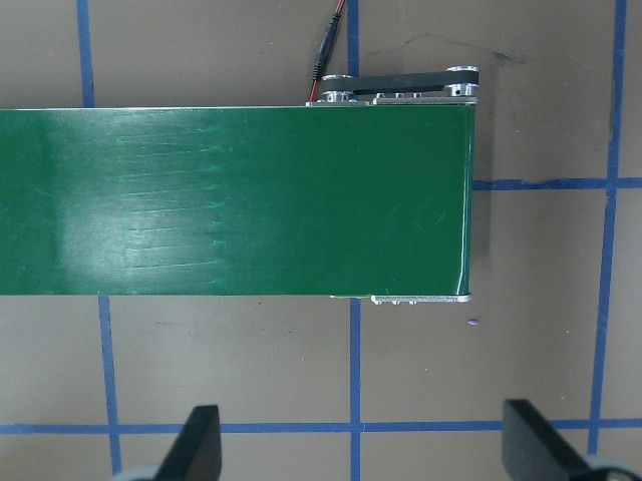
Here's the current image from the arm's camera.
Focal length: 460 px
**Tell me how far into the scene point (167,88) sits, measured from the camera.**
~42.0 centimeters.

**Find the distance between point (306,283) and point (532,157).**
~23.8 centimeters.

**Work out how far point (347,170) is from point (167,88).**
~18.9 centimeters.

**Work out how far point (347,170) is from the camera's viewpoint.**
~36.6 centimeters.

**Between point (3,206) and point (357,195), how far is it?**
~28.7 centimeters.

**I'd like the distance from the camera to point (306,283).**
~37.9 centimeters.

